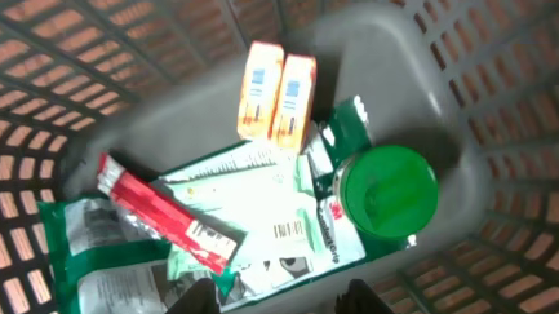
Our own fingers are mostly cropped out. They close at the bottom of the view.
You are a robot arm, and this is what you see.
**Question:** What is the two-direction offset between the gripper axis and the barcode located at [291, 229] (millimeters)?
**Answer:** Move the gripper 14 millimeters to the right and 136 millimeters down.

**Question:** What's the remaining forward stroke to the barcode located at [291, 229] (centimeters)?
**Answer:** 21.2 centimeters.

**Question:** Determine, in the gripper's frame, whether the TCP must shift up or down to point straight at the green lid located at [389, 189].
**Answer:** It's down in the gripper's frame.

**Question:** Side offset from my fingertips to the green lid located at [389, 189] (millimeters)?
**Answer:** Close to 79 millimeters to the right.

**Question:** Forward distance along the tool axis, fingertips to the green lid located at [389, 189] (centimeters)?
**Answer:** That'd be 17.9 centimeters.

